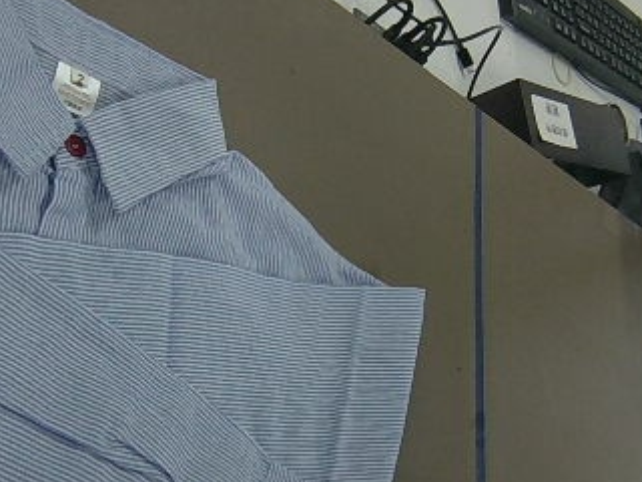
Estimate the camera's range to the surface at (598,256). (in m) About 0.911 metres.
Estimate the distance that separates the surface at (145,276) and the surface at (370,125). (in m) About 0.254 metres.
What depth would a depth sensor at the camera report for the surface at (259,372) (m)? About 0.525 metres.
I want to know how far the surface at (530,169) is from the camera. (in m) About 0.849 metres.
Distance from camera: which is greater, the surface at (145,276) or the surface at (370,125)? The surface at (370,125).
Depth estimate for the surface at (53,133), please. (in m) About 0.460 metres.
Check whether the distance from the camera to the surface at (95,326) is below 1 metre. Yes.
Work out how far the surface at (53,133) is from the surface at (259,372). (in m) About 0.174 metres.
